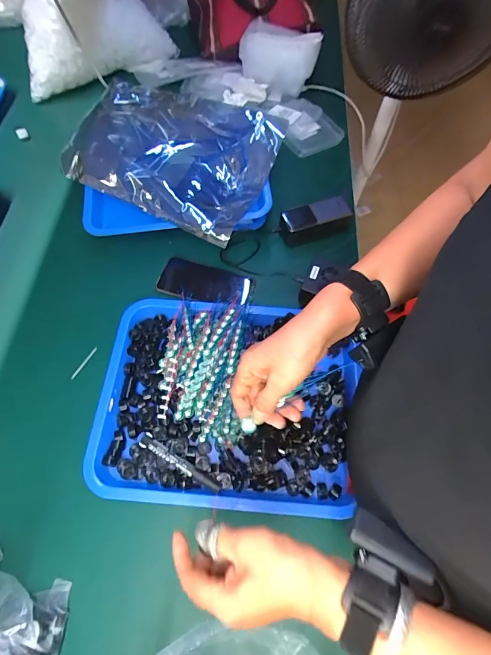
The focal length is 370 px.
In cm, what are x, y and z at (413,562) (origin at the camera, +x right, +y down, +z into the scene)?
(13.3, 18.6, 29.3)

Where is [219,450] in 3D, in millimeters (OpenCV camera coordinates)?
(-36, 173, 522)

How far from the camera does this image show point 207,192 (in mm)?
649

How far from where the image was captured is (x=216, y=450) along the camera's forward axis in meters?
0.524

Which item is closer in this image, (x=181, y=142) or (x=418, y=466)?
(x=418, y=466)

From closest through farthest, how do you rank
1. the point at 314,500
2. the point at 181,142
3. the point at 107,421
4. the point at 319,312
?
the point at 319,312, the point at 314,500, the point at 107,421, the point at 181,142

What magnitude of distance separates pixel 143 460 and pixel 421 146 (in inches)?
64.97

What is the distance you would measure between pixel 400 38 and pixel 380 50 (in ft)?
0.112

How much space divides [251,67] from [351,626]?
912mm

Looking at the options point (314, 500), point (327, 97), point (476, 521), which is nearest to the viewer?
point (476, 521)

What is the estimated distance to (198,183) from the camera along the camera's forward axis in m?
0.659

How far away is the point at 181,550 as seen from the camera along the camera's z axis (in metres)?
0.321

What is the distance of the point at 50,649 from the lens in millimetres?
408

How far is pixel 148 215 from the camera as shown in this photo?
0.641 m

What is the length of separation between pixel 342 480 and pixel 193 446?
0.213 metres

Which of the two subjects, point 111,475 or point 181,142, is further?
point 181,142

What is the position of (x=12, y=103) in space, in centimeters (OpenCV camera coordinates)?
(-48.4, -46.6, 76.9)

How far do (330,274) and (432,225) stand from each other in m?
0.272

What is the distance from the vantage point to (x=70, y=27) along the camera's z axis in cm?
106.7

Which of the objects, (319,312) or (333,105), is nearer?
(319,312)

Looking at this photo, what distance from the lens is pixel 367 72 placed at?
0.694m

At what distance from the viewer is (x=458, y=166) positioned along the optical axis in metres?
1.664

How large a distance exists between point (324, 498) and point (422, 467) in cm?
25.9
